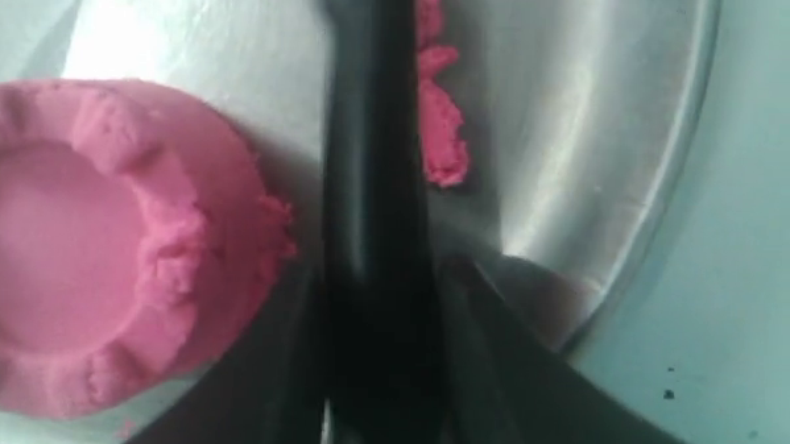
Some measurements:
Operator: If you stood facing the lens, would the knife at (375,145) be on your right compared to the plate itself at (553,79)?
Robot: Yes
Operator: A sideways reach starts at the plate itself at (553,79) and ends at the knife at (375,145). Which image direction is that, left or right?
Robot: Left
